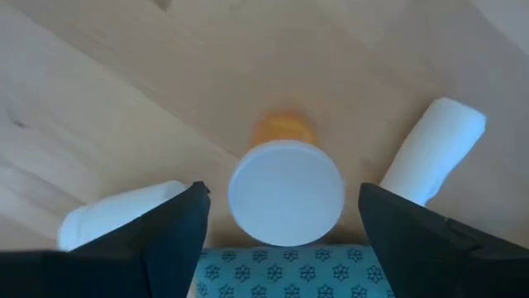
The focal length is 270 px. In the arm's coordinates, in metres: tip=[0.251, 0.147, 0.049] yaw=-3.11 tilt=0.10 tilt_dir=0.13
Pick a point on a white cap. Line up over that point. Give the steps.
White cap: pixel (286, 193)
Spot straight below the gripper: (290, 194)
Error right in the picture ≈ -0.001 m
Error up in the picture ≈ 0.005 m
Picture right, in the arm's axes = (cos(yaw), sin(yaw)) = (cos(-3.11), sin(-3.11)) = (-1.000, -0.032)
Picture up, in the arm's axes = (-sin(yaw), cos(yaw)) = (0.032, -1.000)
Move = error right × picture right + error up × picture up = -0.001 × (-1.000, -0.032) + 0.005 × (0.032, -1.000) = (0.001, -0.005) m
Goal = tip + move = (0.251, 0.147) + (0.001, -0.005) = (0.252, 0.142) m
Distance to move = √(0.001² + (-0.005)²) = 0.005 m
Lined up to begin with (within 0.02 m)? 0.005 < 0.02, so yes
